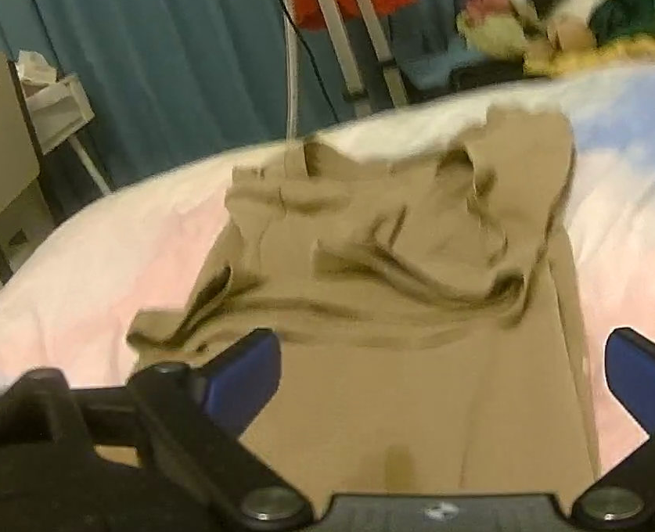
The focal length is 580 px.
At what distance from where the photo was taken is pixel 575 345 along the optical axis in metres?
0.26

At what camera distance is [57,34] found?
1755 millimetres

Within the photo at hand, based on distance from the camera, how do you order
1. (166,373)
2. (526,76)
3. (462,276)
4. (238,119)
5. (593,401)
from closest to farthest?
(166,373), (593,401), (462,276), (526,76), (238,119)

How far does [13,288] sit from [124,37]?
1.39m

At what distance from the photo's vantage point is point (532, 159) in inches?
14.75

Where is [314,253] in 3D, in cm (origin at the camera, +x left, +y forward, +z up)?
(0.9, 37.3, 0.8)

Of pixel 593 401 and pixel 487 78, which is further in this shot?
pixel 487 78

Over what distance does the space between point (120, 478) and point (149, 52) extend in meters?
1.86

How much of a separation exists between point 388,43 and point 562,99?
894 millimetres

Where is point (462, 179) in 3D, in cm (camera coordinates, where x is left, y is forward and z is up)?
(-9.0, 38.0, 5.8)

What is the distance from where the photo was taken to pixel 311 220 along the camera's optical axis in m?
0.42

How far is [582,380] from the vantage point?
24.6cm

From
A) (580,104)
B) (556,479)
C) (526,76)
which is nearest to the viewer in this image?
(556,479)

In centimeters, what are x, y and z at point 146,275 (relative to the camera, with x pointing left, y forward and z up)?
(15.9, 49.2, -1.1)

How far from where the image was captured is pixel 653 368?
99mm

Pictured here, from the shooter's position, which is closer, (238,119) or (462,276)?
(462,276)

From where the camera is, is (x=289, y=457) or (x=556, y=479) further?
(x=289, y=457)

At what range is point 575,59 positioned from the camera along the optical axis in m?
0.99

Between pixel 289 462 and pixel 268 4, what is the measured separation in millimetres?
1521

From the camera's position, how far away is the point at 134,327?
0.36 meters

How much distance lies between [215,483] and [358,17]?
4.179ft

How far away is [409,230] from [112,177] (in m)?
1.82

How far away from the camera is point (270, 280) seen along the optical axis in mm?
372
